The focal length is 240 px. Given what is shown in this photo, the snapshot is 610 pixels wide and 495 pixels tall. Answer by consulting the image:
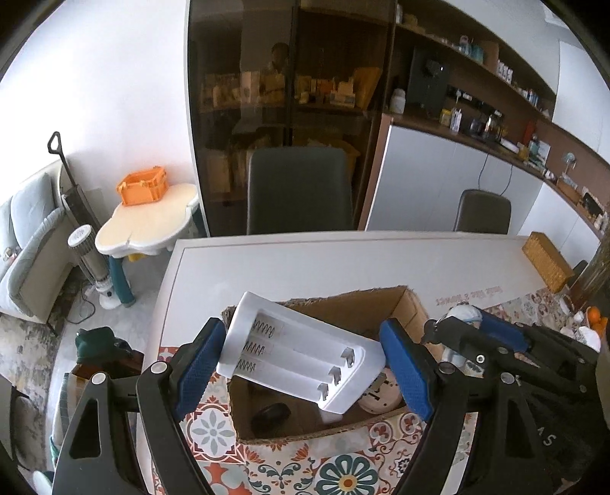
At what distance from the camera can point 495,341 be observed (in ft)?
0.289

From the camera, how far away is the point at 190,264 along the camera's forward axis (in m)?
0.493

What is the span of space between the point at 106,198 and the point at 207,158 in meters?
0.997

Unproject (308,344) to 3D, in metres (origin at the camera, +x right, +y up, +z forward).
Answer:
(0.003, -0.041, 0.107)

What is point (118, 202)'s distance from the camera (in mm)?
1263

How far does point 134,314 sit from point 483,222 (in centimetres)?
181.9

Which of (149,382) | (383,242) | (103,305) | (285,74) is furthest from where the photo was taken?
(103,305)

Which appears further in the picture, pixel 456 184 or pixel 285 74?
pixel 456 184

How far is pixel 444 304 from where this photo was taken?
449 millimetres

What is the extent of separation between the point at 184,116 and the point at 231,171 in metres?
0.486

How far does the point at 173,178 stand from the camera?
126.1 centimetres

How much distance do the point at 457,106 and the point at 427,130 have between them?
663mm

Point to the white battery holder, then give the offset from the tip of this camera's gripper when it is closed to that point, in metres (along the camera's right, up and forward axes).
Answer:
(300, 354), offset (-0.001, -0.012, -0.023)

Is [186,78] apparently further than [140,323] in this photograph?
No

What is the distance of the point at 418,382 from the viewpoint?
2.57 inches

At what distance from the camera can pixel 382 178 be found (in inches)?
38.53

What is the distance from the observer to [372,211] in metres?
1.107

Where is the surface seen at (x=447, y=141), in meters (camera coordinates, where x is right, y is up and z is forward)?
(0.680, 0.555, 0.845)

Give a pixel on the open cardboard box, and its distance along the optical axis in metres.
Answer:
(412, 304), 0.275 metres
